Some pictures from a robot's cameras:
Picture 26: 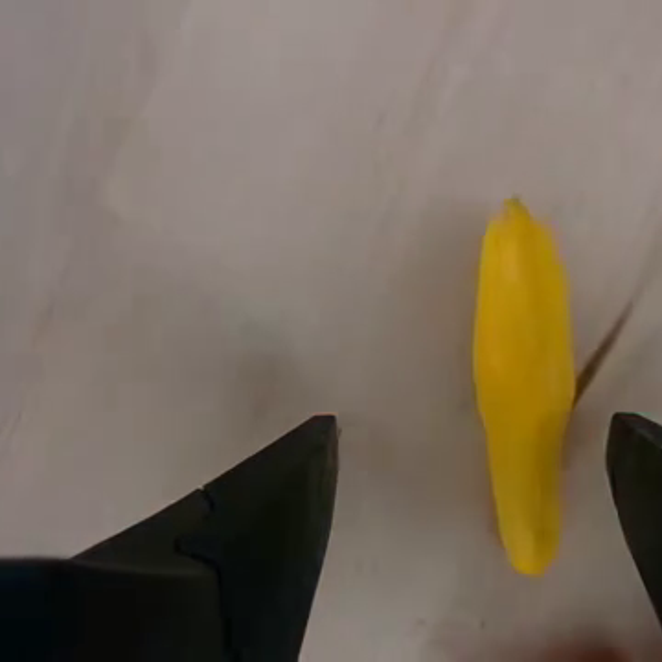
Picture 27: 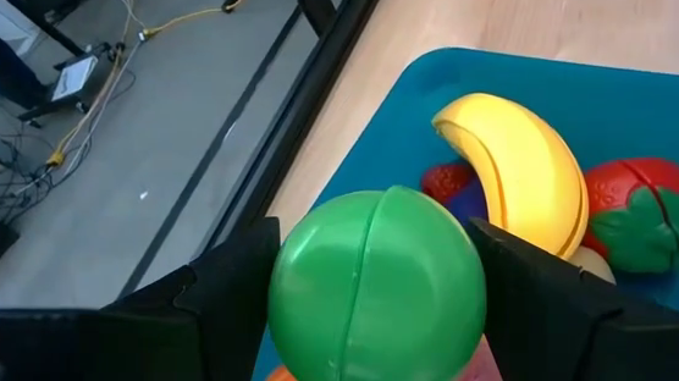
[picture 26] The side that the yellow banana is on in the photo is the right.
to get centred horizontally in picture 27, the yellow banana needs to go left.
